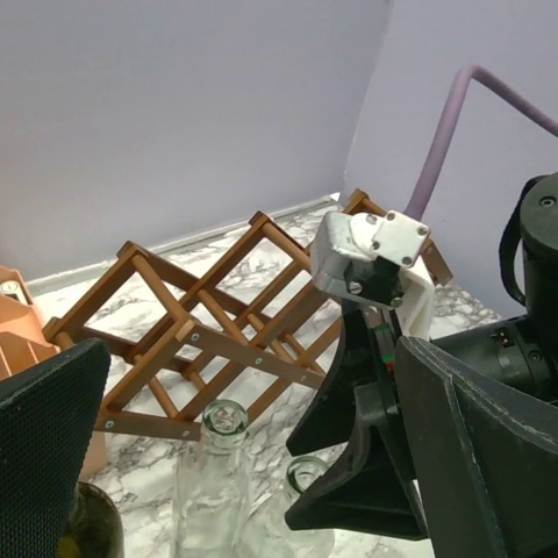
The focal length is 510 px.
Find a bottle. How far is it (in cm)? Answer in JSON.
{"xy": [213, 500], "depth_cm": 34.0}
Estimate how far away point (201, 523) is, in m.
0.354
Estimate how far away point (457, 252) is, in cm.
97.2
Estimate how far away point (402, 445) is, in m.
0.219
